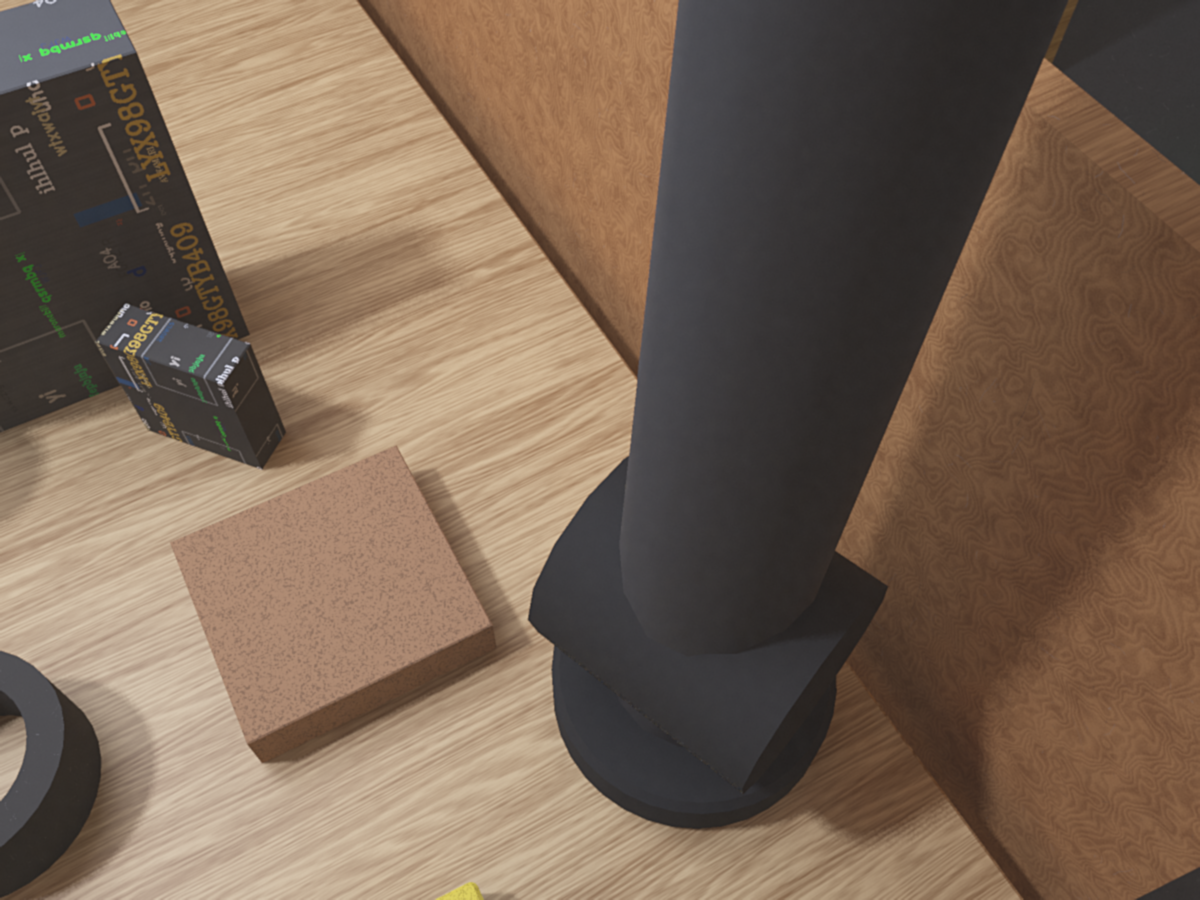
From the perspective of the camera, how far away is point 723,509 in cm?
35.6

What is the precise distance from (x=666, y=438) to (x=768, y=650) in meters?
0.126

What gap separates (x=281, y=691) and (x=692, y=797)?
206 mm

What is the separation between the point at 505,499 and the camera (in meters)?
0.644

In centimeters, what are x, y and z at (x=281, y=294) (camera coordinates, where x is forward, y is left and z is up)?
(72.6, 20.7, 10.1)

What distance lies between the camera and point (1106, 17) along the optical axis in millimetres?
2095

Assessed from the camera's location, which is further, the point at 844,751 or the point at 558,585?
the point at 844,751

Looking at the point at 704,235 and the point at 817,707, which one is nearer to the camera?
the point at 704,235

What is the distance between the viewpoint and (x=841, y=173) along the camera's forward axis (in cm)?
24.2

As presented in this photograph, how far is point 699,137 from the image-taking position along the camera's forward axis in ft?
0.852

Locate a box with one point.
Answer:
(193,385)

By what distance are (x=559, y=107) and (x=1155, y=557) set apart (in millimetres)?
444

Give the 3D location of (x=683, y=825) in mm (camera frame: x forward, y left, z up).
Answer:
(537, -40, -180)

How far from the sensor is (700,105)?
25.4 centimetres

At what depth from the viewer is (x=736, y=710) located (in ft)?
1.439

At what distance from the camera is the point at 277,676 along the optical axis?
0.552 metres

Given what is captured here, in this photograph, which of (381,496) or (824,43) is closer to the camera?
(824,43)

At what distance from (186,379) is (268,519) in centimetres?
8.6
